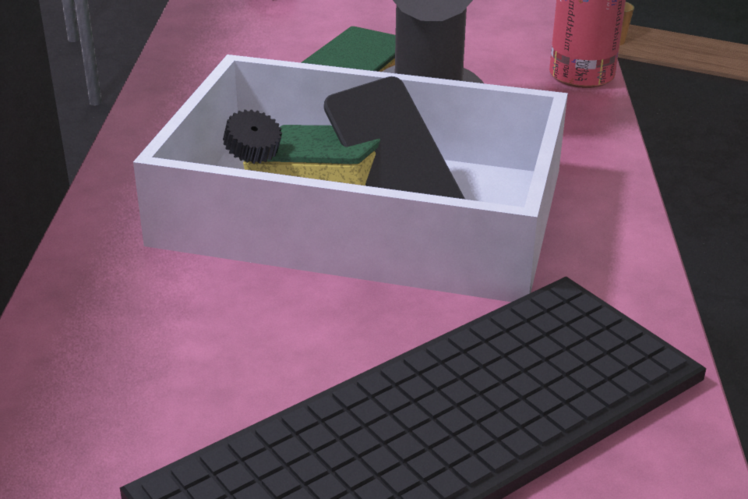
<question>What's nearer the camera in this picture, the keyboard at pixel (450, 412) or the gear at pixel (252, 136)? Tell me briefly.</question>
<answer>The keyboard is the nearer one.</answer>
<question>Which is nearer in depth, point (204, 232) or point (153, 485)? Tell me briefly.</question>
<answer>Point (153, 485) is the nearer one.</answer>
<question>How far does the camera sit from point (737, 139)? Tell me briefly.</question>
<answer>I'd say 246.0 cm.</answer>
